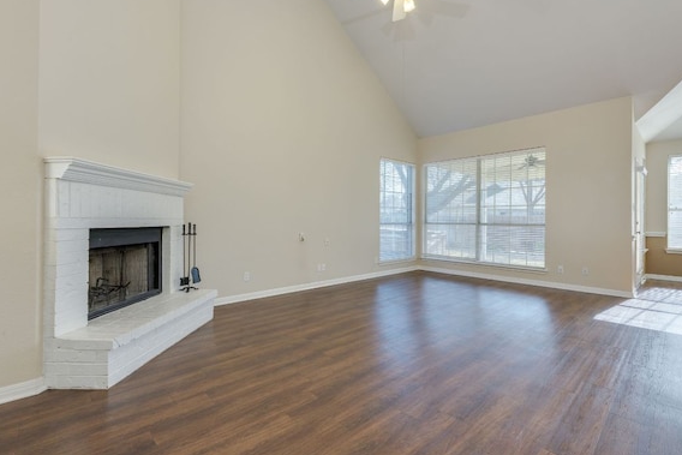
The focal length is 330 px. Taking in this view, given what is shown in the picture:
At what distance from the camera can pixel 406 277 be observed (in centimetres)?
648

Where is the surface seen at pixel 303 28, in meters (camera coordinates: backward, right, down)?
(-5.23, -0.60, -3.20)

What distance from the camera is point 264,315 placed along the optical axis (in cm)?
405

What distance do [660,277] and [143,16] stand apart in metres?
9.49

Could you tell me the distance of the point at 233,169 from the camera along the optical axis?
4515mm

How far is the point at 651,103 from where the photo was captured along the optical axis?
4761 mm

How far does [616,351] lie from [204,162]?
484 cm

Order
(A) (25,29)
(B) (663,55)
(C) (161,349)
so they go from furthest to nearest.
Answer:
1. (B) (663,55)
2. (C) (161,349)
3. (A) (25,29)

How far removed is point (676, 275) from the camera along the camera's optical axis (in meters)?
6.39

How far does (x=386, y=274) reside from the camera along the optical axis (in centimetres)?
668

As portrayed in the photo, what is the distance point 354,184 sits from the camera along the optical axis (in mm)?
6101

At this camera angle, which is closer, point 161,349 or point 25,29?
point 25,29

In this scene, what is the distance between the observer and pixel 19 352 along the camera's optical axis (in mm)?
2281

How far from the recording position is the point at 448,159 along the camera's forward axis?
6910 millimetres

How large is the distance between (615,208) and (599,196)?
27 centimetres

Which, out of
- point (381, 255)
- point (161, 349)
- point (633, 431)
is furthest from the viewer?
point (381, 255)

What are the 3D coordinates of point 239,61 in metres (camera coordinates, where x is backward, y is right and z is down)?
(-4.51, -1.39, -2.28)

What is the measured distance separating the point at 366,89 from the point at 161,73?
151 inches

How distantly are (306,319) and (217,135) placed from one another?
2.63 meters

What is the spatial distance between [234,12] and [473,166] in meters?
4.93

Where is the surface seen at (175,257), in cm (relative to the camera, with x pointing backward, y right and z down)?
(-385, -189, 34)

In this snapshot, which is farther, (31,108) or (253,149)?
(253,149)

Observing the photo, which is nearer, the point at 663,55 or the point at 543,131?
the point at 663,55
